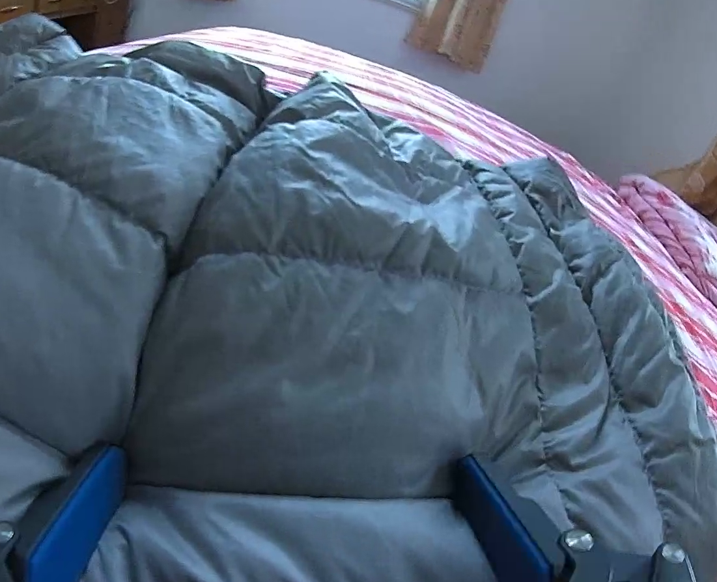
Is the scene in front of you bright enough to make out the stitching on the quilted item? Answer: Yes, there's enough soft light to see the stitched seams clearly.
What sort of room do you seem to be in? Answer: It looks like a bedroom, with a bed taking up much of the view.
Tell me the distance from the camera to the jacket at 298,300. Roughly is fine. Answer: approx. 10 cm
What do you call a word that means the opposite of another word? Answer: An antonym
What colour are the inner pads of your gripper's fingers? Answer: Blue
